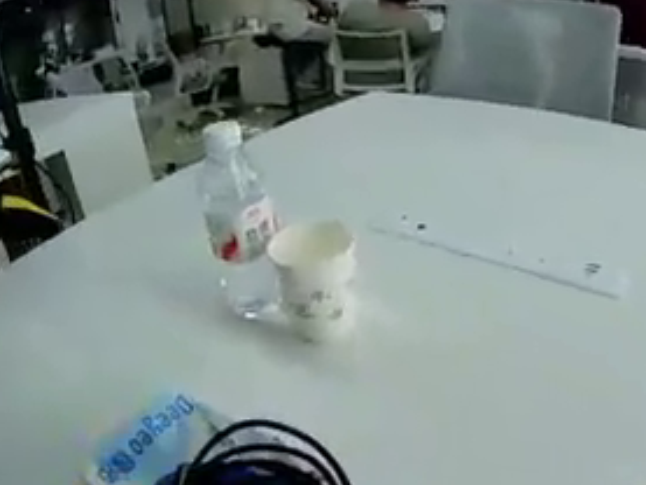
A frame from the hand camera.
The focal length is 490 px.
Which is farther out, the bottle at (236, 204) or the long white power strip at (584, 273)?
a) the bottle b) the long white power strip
b)
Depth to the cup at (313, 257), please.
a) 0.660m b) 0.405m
b)
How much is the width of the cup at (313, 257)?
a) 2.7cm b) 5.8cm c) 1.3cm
b)
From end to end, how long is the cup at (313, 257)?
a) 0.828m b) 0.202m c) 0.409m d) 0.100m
d)
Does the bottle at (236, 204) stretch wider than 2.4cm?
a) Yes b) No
a)
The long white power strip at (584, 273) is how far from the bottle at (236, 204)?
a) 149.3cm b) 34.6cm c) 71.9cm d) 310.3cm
b)
